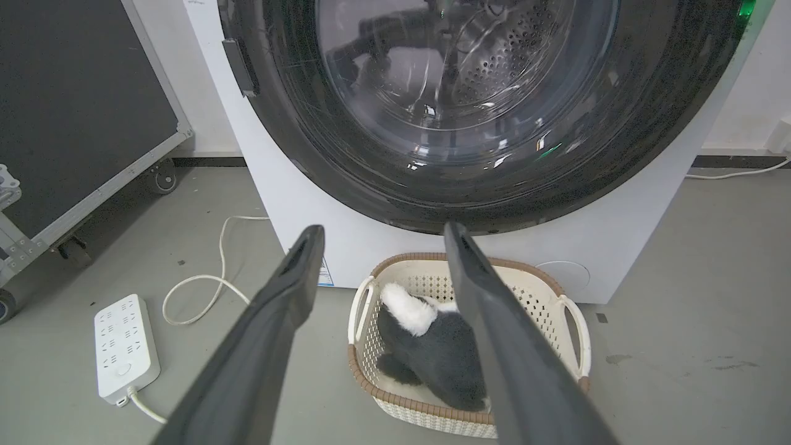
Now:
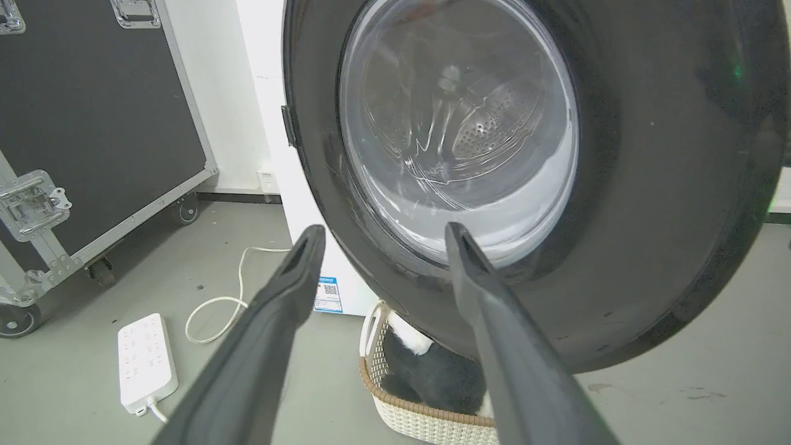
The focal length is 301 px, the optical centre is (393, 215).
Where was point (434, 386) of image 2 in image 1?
[436, 371]
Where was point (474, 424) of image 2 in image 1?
[483, 423]
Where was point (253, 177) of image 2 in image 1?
[231, 138]
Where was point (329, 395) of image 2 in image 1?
[321, 378]
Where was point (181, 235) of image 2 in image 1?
[159, 206]
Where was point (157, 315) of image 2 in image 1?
[135, 296]
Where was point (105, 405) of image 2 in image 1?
[85, 396]
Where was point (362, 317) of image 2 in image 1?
[353, 293]
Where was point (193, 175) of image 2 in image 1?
[164, 140]
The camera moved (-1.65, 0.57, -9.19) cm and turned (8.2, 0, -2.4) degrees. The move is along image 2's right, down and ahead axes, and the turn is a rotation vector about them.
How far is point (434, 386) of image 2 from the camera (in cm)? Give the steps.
Match in image 1: (436, 371)
Lens distortion: small
Corrected for the turn = (436, 371) rotated by (-8.2, 0, 2.4) degrees = (432, 432)
Parallax in y = 432 - 386 = 46 px
Pixels from centre = 432 - 215 = 217 px
Depth = (focal length * move down - pixels from centre * move ahead) / parallax = (301 * 0.57 - 217 * (-9.19)) / 46 = (171.57 - (-1994.23)) / 46 = 2165.8 / 46 = 47.1 cm
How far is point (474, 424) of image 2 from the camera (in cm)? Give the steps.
Match in image 1: (483, 423)
Lens distortion: small
Corrected for the turn = (483, 423) rotated by (-8.2, 0, 2.4) degrees = (483, 498)
Parallax in y = 498 - 424 = 74 px
Pixels from centre = 498 - 215 = 283 px
Depth = (focal length * move down - pixels from centre * move ahead) / parallax = (301 * 0.57 - 283 * (-9.19)) / 74 = (171.57 - (-2600.77)) / 74 = 2772.34 / 74 = 37.5 cm
